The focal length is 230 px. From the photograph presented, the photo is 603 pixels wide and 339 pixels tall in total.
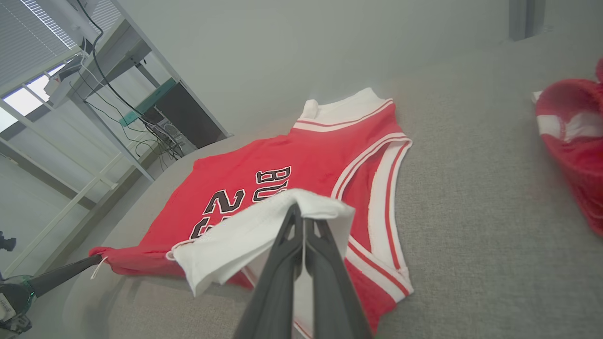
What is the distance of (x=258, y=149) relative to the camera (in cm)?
41.0

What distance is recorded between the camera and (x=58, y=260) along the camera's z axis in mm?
1295

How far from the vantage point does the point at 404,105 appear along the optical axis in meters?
0.319

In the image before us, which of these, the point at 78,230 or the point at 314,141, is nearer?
the point at 314,141

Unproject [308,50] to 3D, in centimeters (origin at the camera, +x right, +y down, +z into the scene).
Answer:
(2.1, -31.8, 61.8)

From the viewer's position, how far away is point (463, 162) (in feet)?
0.693

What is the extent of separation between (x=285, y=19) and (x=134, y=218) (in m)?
0.612

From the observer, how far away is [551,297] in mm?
126

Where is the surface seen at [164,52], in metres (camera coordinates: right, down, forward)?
(-0.420, -0.356, 0.697)

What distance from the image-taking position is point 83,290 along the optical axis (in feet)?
1.449

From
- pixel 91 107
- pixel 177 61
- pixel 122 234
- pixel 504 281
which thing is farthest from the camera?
pixel 91 107

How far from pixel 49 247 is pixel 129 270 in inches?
60.16

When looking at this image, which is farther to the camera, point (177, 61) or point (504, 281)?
point (177, 61)

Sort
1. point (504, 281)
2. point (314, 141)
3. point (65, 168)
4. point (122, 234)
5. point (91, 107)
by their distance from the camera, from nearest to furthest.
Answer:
1. point (504, 281)
2. point (314, 141)
3. point (122, 234)
4. point (91, 107)
5. point (65, 168)

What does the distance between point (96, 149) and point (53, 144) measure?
8.28 inches

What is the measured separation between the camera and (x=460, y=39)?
51.3 cm

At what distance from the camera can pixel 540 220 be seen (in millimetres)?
154

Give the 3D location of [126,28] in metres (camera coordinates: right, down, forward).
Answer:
(-0.549, -0.442, 0.704)

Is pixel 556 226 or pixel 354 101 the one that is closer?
pixel 556 226

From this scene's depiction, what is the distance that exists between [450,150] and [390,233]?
0.355 ft

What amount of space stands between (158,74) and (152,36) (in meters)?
0.750

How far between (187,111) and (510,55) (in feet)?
4.213

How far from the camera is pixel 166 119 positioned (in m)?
1.155
